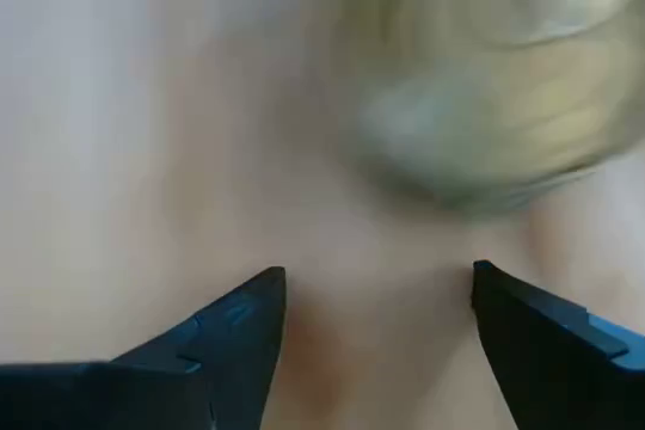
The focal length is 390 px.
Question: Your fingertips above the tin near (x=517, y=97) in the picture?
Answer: no

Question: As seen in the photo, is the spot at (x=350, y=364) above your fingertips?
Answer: no

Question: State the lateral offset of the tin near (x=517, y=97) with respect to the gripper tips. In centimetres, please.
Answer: right by 4.1

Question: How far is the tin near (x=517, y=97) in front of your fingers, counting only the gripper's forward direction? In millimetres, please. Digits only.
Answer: 25

